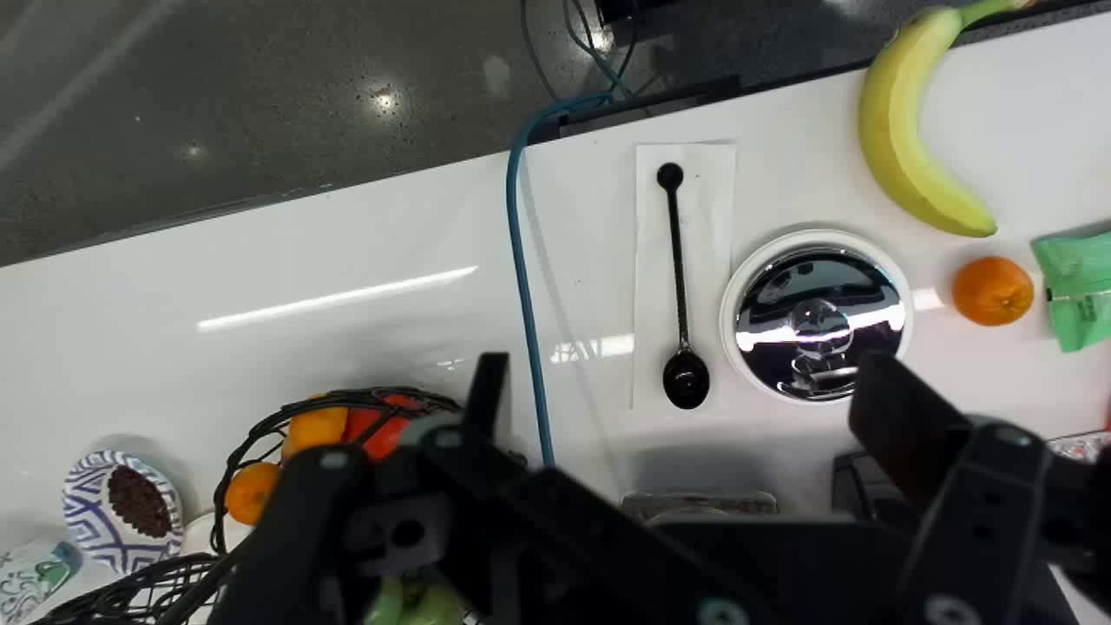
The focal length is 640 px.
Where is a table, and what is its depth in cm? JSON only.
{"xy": [399, 213], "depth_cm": 57.9}
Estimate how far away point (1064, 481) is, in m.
0.11
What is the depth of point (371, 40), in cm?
137.0
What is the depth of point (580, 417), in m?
0.59
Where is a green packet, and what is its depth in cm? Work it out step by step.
Location: (1081, 291)
Edges: (1070, 234), (1082, 349)
Apparent size = √((1082 − 1070)² + (349 − 234)²) = 116 px
True size ≈ 8.7 cm
Depth = focal length × true size / apparent size = 640 × 8.7 / 116 = 48.0 cm
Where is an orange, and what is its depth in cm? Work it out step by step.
Location: (994, 292)
Edges: (989, 257), (994, 326)
Apparent size = √((994 − 989)² + (326 − 257)²) = 69 px
True size ≈ 5.2 cm
Depth = focal length × true size / apparent size = 640 × 5.2 / 69 = 48.2 cm
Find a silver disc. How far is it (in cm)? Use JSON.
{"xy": [818, 316], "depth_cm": 50.5}
